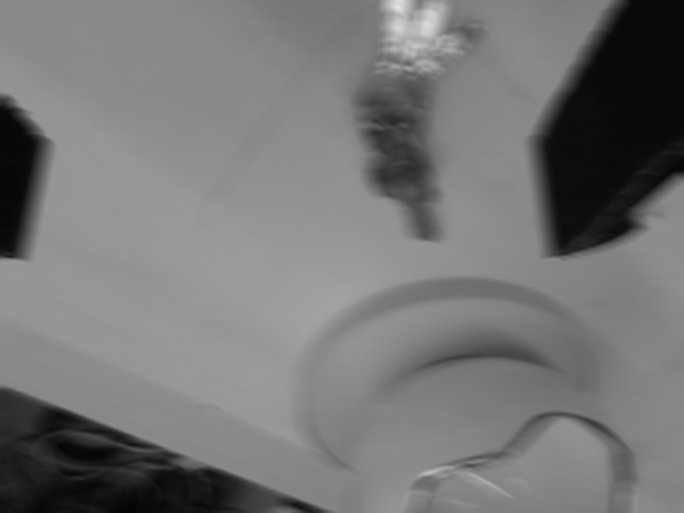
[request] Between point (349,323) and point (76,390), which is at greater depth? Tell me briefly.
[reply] Probably point (76,390).
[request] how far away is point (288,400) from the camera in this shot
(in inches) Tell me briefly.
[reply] Point (288,400) sits about 12.4 inches away.
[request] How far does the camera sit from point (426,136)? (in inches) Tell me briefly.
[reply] Approximately 8.5 inches.
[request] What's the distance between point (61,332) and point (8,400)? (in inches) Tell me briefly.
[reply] 49.6 inches
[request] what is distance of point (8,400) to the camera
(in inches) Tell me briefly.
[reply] The camera is 50.8 inches from point (8,400).
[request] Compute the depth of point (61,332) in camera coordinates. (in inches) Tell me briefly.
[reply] Estimated at 10.8 inches.
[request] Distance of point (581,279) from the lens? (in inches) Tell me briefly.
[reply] 10.5 inches, roughly.
